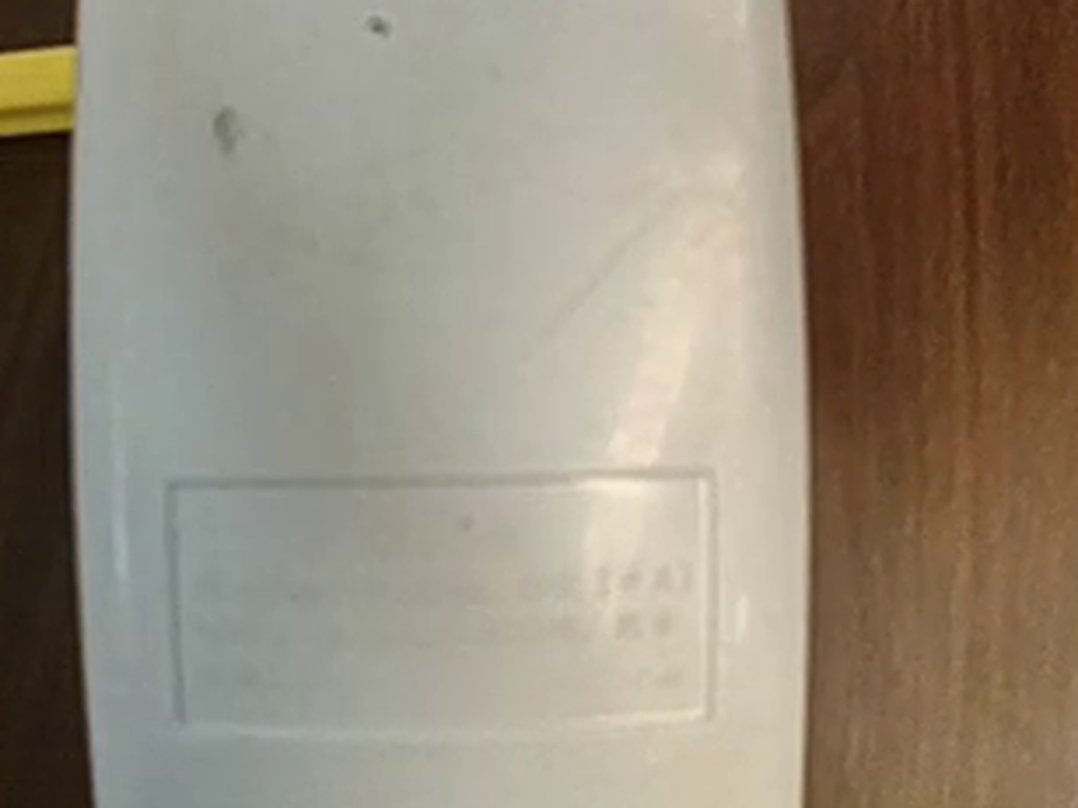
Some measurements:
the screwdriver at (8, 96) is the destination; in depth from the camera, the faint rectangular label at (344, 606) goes farther
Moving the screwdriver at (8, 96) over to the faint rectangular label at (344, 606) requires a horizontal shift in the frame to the right.
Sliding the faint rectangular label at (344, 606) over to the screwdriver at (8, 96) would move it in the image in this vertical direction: up.
